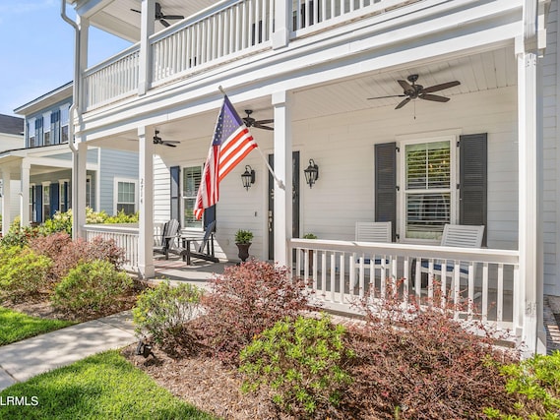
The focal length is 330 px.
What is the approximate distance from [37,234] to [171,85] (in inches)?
253

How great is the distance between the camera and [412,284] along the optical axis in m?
5.06

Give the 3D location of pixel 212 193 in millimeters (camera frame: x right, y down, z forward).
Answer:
(-881, -217, 4230)

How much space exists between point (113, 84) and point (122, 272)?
426cm

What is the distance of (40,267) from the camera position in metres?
5.43

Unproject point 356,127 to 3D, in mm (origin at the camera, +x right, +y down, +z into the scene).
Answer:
(1465, -1581, 6283)

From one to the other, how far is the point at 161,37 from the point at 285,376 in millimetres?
5962

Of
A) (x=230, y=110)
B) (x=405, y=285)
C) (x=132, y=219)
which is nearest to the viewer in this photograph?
(x=405, y=285)

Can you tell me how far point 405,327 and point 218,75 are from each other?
14.1 ft

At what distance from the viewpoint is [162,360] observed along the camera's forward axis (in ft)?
10.9

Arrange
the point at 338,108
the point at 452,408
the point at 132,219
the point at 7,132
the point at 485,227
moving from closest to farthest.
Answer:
the point at 452,408 < the point at 485,227 < the point at 338,108 < the point at 132,219 < the point at 7,132

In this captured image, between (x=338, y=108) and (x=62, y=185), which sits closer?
(x=338, y=108)

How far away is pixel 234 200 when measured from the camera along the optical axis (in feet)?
26.7

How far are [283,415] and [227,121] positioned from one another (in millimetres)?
3345

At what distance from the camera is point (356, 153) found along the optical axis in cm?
632

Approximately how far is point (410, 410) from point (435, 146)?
4551 millimetres

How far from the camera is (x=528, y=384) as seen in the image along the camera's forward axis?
6.58 feet

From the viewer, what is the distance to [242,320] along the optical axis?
10.7ft

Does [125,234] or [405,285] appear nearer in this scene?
[405,285]

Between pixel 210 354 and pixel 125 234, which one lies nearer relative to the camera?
pixel 210 354

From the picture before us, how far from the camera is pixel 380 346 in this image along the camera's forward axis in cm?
260

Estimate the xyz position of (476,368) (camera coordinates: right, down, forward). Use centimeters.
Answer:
(136, 109, 228)

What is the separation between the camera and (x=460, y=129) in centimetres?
532
